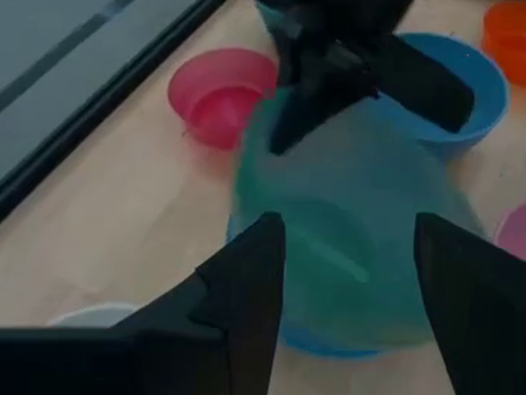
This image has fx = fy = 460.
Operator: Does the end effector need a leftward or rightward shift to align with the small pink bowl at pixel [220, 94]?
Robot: Left.
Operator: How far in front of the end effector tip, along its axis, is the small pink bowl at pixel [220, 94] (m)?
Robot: 0.420m.
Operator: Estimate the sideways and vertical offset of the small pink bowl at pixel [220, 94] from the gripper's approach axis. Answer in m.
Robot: Left 0.117m, down 0.058m.
